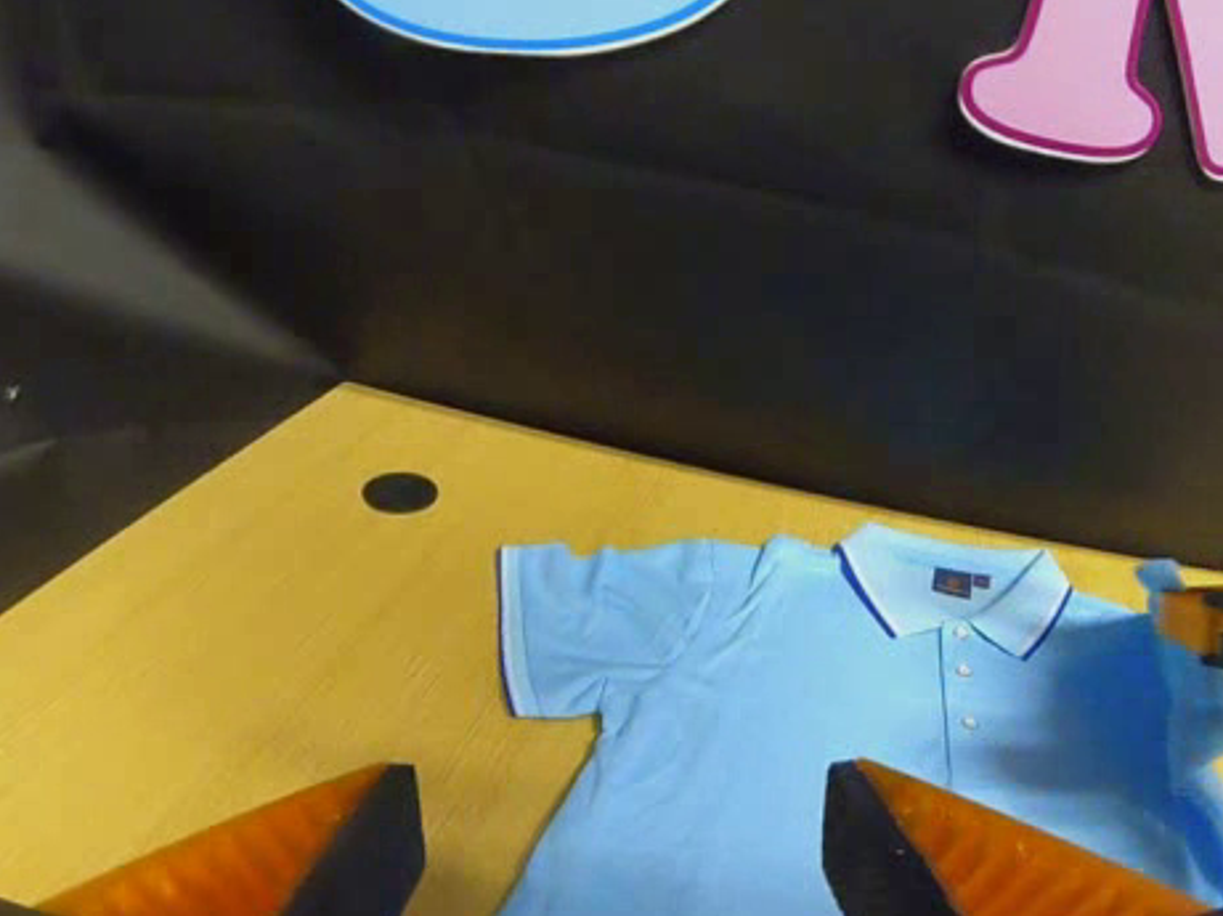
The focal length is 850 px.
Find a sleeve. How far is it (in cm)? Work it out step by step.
Pixel: (592, 609)
Edges: (498, 634), (695, 628)
Size in pixels = sqrt((695 - 498)^2 + (634 - 628)^2) = 197 px
Real size: about 11.1 cm
Depth = focal length * real size / size in pixels = 850 * 11.1 / 197 = 47.9 cm
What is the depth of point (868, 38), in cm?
39.5
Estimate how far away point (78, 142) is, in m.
0.538
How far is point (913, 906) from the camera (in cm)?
10.1
